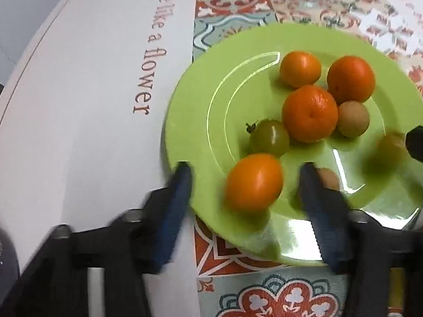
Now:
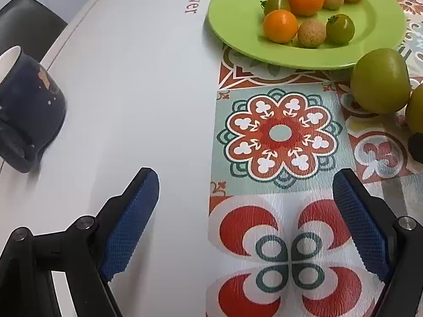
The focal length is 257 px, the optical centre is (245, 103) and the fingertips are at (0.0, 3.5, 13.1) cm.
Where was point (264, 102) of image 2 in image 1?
[259, 296]
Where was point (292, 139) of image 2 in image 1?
out of view
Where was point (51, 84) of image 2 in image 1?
out of view
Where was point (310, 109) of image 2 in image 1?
[316, 299]
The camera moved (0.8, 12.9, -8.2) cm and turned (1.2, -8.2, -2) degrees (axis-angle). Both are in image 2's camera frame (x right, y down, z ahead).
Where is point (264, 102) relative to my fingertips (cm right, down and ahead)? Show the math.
In image 1: (259, 296)
Lens distortion: too large to triangulate
Depth ≈ 20.8 cm
Right of the camera = (x - centre x) × depth / focal length = (264 - 245) × 20.8 / 257 = 1.5 cm
Down from the camera = (y - centre y) × depth / focal length = (102 - 103) × 20.8 / 257 = -0.1 cm
From the fingertips = (right, down, depth) - fingertips = (1.5, -0.1, 20.8) - (0.0, 3.5, 13.1) = (1.5, -3.6, 7.7) cm
Between the fingers? no
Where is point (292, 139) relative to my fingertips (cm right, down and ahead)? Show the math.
In image 1: out of view, so can't triangulate
Depth ≈ 18.3 cm
Right of the camera = (x - centre x) × depth / focal length = (292 - 245) × 18.3 / 257 = 3.3 cm
Down from the camera = (y - centre y) × depth / focal length = (139 - 103) × 18.3 / 257 = 2.6 cm
From the fingertips = (right, down, depth) - fingertips = (3.3, 2.6, 18.3) - (0.0, 3.5, 13.1) = (3.3, -0.9, 5.2) cm
Between the fingers? no
